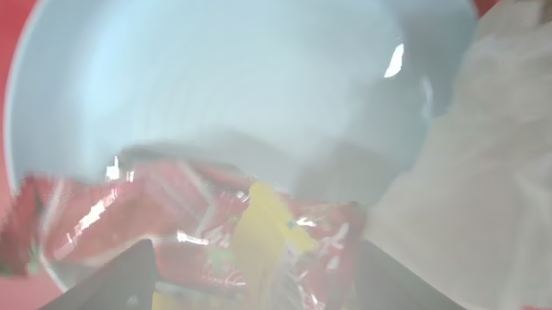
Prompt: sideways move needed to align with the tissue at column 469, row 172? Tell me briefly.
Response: 66 millimeters right, more or less.

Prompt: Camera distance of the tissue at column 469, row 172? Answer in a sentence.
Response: I'd estimate 95 millimeters.

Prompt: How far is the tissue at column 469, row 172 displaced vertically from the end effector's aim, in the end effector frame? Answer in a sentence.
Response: I'd say 23 millimeters up.

